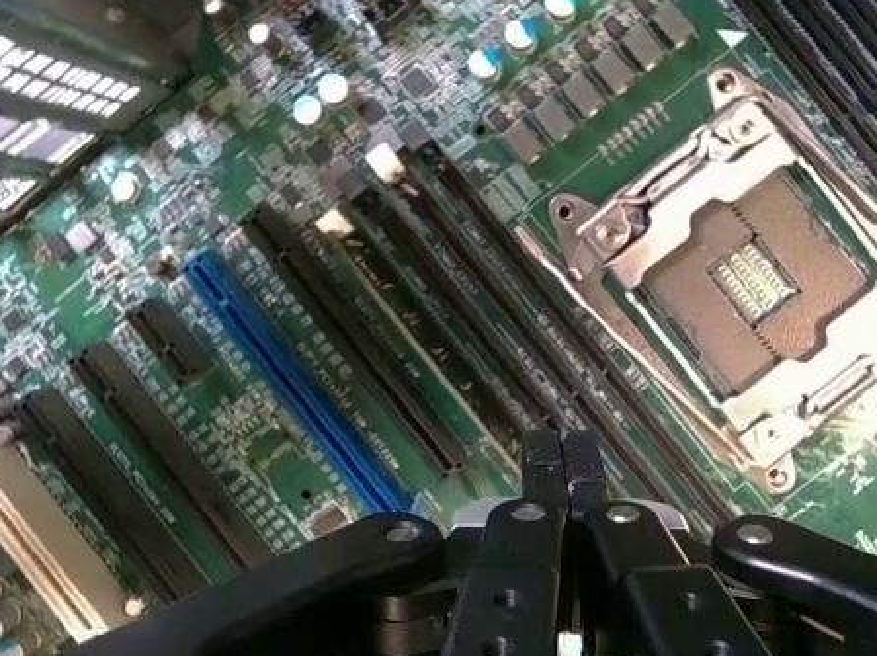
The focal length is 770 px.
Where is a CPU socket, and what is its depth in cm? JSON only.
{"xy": [754, 280], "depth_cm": 21.0}
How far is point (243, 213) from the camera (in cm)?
21.6
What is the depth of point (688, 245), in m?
0.21
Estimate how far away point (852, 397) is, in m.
0.21
